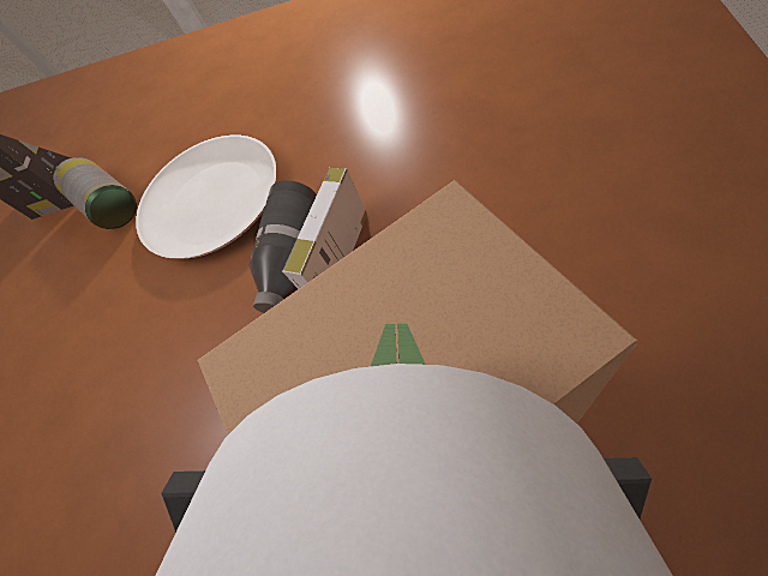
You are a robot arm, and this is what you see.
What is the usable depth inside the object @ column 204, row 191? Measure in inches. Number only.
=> 0.8
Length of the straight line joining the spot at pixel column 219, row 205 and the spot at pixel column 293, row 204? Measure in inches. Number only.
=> 6.5
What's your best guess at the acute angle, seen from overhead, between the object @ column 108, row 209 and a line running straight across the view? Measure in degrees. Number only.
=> 40
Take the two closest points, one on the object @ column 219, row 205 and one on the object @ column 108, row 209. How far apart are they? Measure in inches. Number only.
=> 0.6
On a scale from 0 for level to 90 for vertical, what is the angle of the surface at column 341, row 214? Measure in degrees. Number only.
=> 90
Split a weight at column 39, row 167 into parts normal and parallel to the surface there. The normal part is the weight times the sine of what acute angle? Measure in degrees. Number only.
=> 0
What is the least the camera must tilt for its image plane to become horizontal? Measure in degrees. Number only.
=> 31
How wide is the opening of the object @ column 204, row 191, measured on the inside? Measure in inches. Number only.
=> 8.0
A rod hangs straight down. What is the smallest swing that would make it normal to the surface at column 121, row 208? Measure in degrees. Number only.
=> 90
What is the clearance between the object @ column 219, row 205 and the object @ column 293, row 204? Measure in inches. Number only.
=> 0.5
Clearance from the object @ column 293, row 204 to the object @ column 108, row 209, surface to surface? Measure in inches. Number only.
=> 9.2
